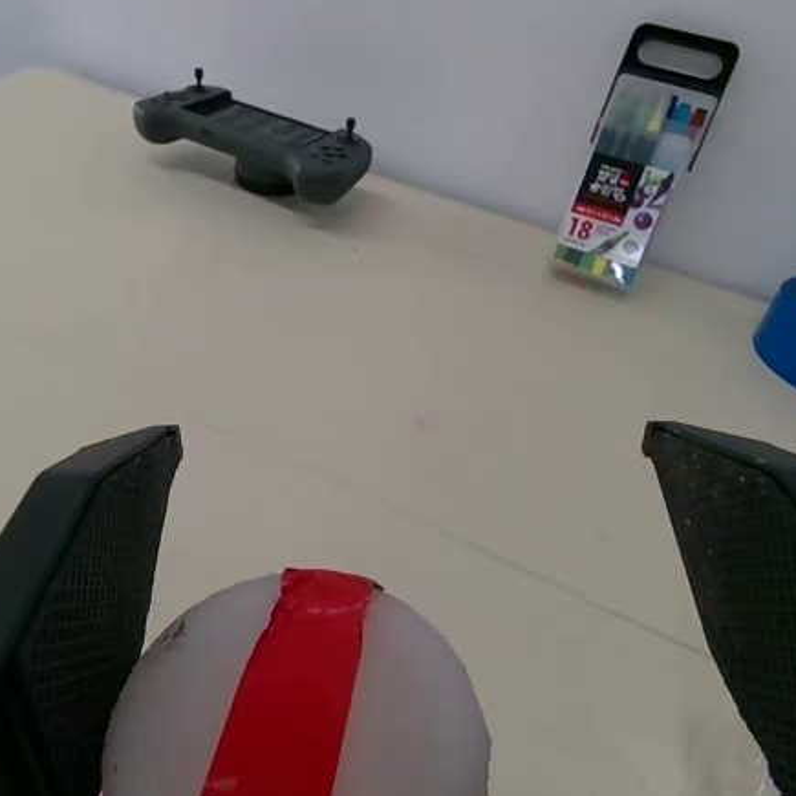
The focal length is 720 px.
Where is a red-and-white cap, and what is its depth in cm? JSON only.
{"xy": [299, 709], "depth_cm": 6.7}
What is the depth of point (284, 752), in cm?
6.3
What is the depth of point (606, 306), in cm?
56.5
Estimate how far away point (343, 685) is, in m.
0.069
